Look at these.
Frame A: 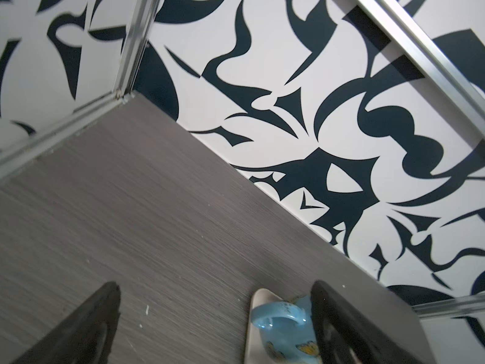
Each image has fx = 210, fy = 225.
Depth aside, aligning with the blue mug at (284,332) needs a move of eleven centimetres right and twenty-five centimetres down.
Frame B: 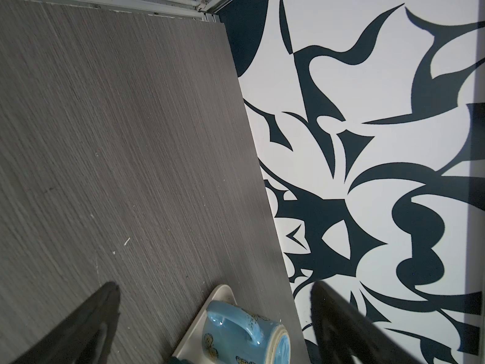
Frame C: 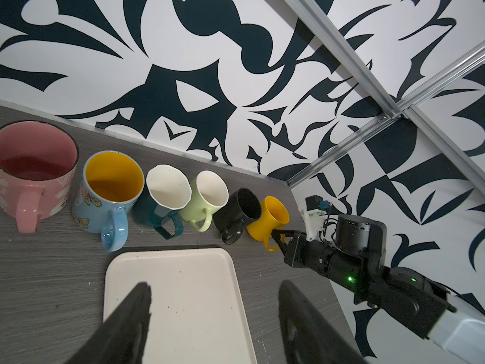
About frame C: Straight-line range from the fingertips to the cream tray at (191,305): thirty-four centimetres.
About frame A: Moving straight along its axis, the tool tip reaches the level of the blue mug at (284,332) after twelve centimetres.
